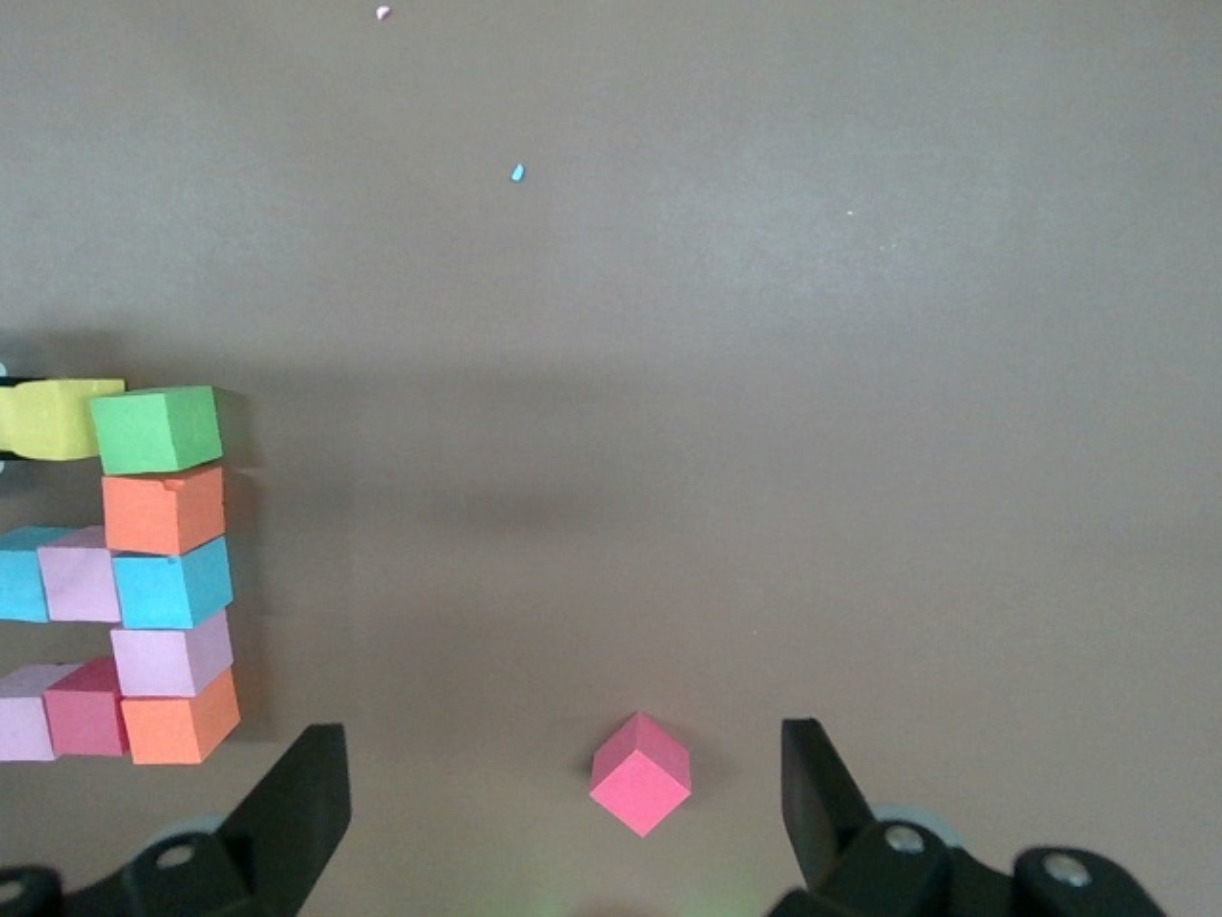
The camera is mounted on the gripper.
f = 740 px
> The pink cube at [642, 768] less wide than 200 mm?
yes
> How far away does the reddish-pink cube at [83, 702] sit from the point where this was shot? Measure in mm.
approx. 610 mm
